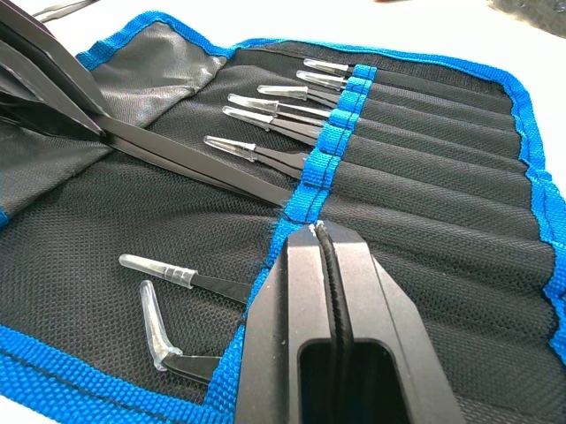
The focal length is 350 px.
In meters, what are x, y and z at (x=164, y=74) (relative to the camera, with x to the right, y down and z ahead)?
(-0.065, -0.077, 0.193)

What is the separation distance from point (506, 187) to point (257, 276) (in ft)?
0.36

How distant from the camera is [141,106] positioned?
164mm

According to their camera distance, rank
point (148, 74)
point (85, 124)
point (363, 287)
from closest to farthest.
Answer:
1. point (363, 287)
2. point (85, 124)
3. point (148, 74)

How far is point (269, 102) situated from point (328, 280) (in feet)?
0.41

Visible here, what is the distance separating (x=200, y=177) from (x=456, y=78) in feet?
0.53

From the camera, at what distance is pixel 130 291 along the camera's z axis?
4.21 inches

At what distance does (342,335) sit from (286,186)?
0.281ft

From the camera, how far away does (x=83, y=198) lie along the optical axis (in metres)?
0.13

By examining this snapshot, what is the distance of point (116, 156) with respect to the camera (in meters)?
0.14

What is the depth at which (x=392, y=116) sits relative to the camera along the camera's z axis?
17.5 centimetres

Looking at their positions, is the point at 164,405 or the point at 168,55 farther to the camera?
the point at 168,55

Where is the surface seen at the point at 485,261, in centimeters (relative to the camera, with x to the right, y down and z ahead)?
(6.5, 1.6, 11.0)

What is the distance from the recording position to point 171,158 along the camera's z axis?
0.451 feet

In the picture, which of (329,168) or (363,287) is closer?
(363,287)

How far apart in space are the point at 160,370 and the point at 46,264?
0.06 meters

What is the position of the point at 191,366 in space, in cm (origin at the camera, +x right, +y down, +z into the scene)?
(-2.4, 4.0, 9.0)

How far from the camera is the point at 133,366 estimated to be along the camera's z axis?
0.299 feet

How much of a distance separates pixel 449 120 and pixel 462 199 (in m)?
0.06

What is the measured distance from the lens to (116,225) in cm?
12.3

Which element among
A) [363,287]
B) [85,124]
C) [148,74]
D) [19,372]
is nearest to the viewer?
[363,287]

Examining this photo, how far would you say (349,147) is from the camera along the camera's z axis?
152mm

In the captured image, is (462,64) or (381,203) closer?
(381,203)
